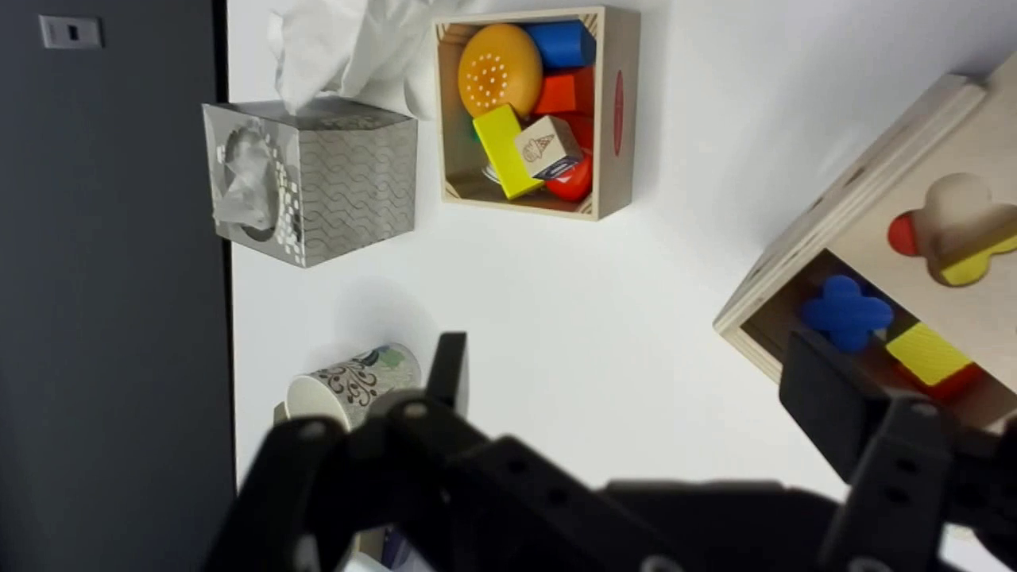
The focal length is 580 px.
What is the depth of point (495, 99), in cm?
40.2
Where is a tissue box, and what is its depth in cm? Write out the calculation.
Pixel: (357, 179)
Endpoints: (210, 188), (415, 177)
Span in pixels = √((415 - 210)² + (188 - 177)²) = 205 px
Actual span ≈ 16.5 cm
Distance from the camera = focal length × actual span / span in pixels = 580 × 16.5 / 205 = 46.7 cm
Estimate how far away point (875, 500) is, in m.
0.083
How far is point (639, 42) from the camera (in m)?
0.391
